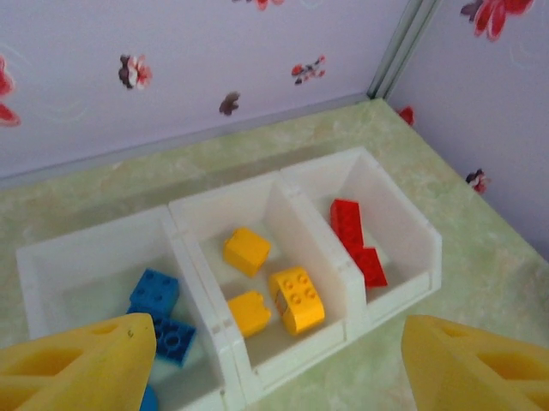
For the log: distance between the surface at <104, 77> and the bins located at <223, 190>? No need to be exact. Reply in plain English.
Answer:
Around 194 millimeters.
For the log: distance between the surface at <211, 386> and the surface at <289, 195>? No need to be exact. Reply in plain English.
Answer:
Around 192 millimeters.
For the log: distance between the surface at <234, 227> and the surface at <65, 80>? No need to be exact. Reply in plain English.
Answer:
Around 239 millimeters.
